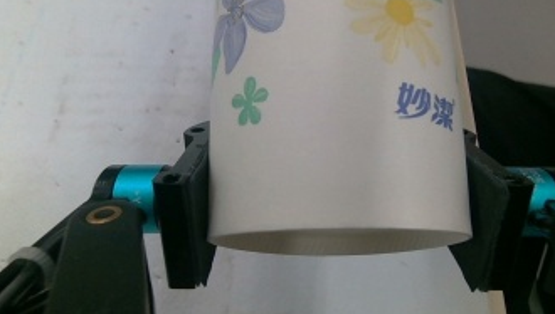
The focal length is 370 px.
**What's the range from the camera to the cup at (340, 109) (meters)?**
0.069

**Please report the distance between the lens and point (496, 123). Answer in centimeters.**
32.3

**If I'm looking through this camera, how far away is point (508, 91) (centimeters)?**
33.9

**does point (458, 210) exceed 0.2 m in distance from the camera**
Nope

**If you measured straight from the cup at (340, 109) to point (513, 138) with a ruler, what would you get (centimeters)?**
31.9

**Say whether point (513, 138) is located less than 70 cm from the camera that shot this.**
Yep

